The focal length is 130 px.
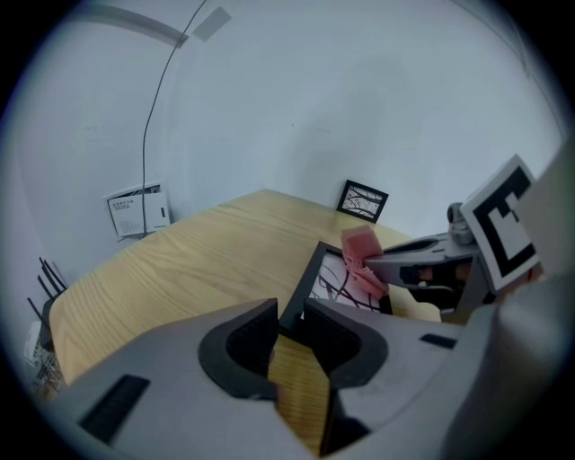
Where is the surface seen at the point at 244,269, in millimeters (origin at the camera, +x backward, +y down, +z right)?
(-155, 48, -52)

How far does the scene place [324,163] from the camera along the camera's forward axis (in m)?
0.411

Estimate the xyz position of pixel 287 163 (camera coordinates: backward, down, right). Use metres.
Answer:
(-0.445, -0.232, -0.005)

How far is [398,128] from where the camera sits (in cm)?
29.3

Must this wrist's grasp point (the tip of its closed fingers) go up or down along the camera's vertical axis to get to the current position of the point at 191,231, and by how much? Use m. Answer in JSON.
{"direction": "up", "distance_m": 0.052}

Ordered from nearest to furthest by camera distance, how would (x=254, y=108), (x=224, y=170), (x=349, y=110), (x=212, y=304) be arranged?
(x=212, y=304)
(x=349, y=110)
(x=254, y=108)
(x=224, y=170)

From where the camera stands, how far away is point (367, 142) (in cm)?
34.4

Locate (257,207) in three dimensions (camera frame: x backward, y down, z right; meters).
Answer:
(-0.333, -0.058, -0.078)

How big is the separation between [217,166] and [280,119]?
1.070 feet

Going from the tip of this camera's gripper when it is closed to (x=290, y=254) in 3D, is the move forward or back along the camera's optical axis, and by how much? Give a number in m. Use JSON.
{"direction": "forward", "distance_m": 0.088}

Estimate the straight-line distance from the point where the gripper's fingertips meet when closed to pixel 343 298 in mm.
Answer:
62

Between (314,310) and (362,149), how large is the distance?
46.4cm

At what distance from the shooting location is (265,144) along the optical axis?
0.435m

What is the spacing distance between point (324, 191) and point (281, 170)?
171 mm

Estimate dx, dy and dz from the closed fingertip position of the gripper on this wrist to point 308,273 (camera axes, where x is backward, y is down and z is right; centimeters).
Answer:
(-4.8, -0.1, 1.6)

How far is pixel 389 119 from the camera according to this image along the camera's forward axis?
29.1cm

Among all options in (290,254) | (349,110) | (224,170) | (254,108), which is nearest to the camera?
(290,254)

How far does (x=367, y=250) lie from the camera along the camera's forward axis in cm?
15.9

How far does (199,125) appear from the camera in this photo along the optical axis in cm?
45.5

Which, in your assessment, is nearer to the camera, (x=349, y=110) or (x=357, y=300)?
(x=357, y=300)

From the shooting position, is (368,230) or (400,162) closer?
(368,230)

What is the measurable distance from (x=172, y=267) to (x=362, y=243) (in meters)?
0.236

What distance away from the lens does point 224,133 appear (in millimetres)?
452

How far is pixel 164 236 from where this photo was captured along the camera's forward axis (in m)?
0.166

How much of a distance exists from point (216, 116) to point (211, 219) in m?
0.516

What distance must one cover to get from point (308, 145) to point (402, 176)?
1.066 feet

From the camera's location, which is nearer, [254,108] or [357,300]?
[357,300]
